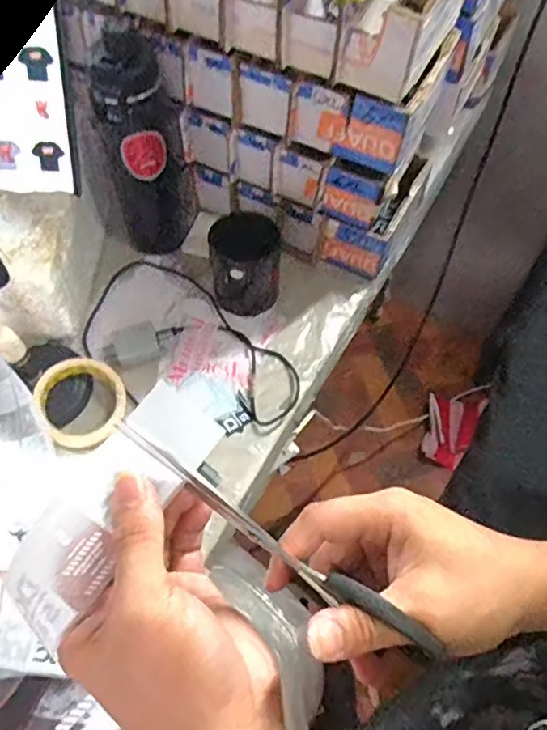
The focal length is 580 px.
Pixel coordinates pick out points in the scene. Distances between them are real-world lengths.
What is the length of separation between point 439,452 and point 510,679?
1.110 meters

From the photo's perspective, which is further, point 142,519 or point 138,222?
point 138,222

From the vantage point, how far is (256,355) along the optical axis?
2.256ft

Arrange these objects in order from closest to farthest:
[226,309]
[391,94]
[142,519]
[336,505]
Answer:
[142,519] → [336,505] → [391,94] → [226,309]

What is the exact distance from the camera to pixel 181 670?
221mm

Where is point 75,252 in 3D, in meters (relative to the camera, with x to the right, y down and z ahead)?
(-0.226, -0.129, 0.669)

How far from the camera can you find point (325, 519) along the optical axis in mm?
294

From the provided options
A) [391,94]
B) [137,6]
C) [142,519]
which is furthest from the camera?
[137,6]

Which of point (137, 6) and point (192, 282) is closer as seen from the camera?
point (137, 6)

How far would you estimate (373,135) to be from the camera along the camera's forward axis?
22.89 inches

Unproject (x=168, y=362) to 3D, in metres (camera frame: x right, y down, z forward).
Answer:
(-0.122, -0.002, 0.680)

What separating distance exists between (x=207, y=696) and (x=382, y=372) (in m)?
1.367

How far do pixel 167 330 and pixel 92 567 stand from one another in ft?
1.502

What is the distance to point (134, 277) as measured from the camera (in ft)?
2.485

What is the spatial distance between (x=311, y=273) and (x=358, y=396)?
78.1 centimetres

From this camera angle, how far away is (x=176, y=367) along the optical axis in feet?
2.226

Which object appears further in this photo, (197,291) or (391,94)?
(197,291)

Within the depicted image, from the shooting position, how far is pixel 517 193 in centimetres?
107.7

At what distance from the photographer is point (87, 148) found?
2.316 ft

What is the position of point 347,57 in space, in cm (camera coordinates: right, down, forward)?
(6.6, -27.6, 52.3)

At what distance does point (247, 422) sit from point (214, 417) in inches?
1.48

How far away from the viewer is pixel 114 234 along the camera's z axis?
30.03 inches

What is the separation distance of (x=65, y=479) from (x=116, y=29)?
0.435 m
